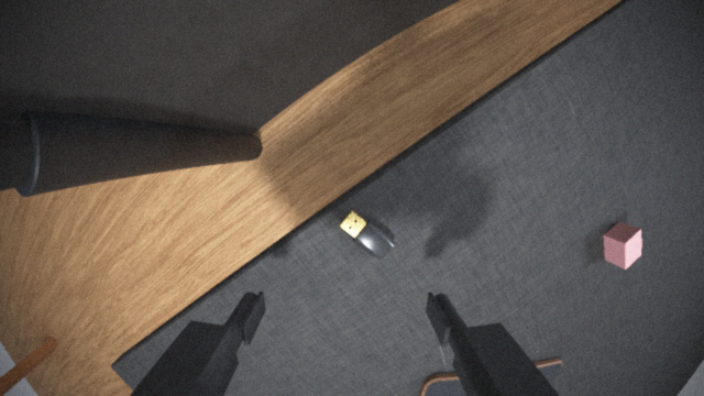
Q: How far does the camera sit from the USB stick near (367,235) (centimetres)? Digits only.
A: 17.7
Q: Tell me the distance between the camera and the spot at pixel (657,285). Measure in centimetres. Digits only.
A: 20.8
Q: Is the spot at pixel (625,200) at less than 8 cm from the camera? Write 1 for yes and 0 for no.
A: 0
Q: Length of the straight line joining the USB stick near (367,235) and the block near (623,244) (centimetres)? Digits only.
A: 22.3
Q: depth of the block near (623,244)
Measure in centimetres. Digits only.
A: 16.7
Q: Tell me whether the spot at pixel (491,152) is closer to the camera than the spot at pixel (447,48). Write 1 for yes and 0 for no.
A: 1
